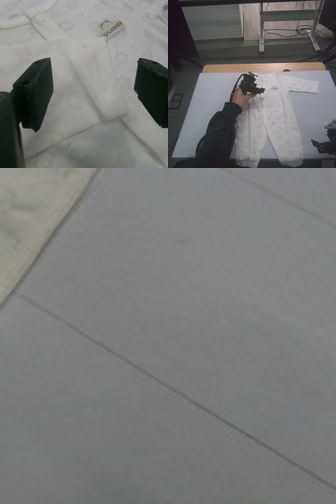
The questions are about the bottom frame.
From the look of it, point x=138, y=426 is 17 cm from the camera.
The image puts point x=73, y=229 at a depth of 19 cm.
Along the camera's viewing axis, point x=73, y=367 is 17 cm out.
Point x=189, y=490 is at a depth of 16 cm.
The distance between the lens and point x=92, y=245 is 19 cm.
